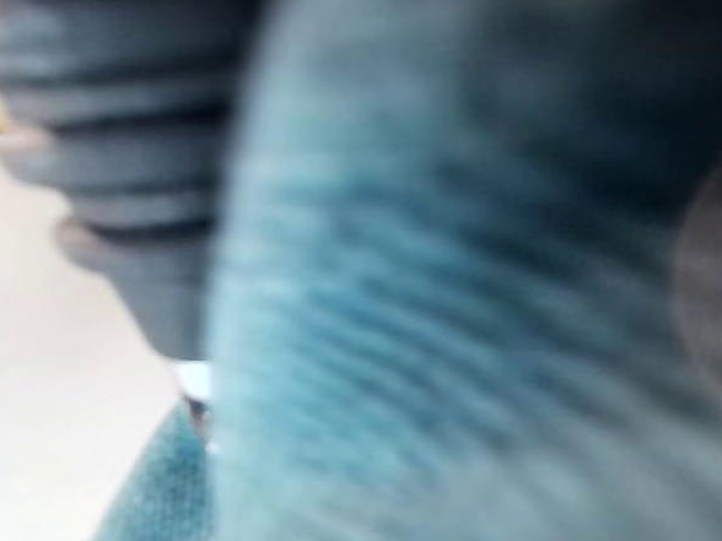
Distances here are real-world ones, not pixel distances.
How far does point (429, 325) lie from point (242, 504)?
0.051 meters

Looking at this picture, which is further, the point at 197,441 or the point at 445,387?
the point at 197,441

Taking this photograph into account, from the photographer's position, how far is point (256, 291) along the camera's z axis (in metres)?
0.069

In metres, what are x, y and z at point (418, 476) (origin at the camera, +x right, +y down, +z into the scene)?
(0.009, 0.032, 0.056)

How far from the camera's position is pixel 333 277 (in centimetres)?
6.2

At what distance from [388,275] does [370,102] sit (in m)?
0.028

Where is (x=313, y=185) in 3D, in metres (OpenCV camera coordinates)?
(-0.008, -0.014, 0.061)

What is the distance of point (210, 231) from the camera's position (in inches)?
2.44

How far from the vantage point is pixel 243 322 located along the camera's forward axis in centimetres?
7.2

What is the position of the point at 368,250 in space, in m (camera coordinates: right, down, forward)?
(0.001, -0.003, 0.063)

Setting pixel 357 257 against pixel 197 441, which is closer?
pixel 357 257

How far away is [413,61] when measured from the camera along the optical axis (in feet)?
0.154

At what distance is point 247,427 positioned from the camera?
0.246 feet

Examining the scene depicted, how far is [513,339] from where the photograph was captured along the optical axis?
0.080m

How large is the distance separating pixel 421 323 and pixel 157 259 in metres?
0.047

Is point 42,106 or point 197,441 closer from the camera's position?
point 42,106

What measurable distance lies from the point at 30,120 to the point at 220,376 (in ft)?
0.189

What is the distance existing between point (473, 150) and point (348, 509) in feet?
0.228

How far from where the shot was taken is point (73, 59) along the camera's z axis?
0.176 ft

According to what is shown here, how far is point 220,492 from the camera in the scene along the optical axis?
6.9 cm
